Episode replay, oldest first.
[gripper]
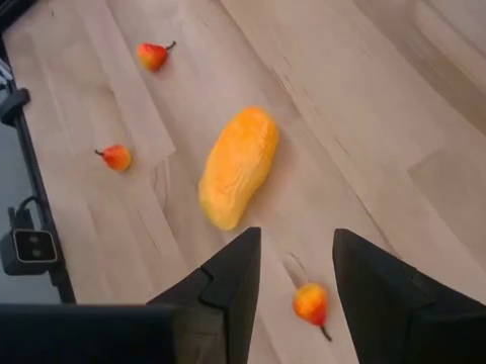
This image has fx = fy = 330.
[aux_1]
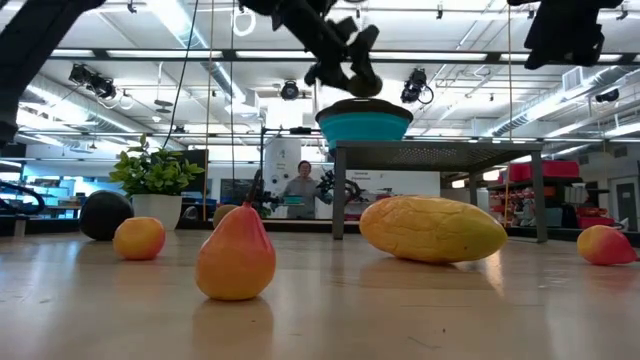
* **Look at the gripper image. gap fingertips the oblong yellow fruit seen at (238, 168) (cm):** 19.3
